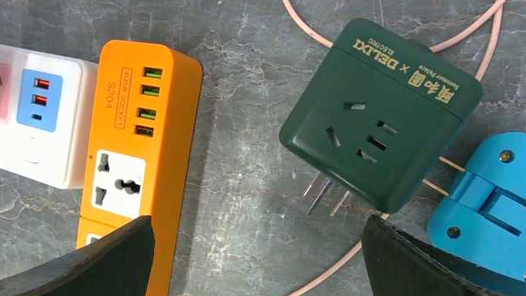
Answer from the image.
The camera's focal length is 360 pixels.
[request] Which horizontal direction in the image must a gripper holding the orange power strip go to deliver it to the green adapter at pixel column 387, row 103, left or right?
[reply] Right
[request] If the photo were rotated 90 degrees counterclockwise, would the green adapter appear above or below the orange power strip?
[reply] Above
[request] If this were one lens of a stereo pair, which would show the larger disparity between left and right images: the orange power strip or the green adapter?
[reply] The green adapter
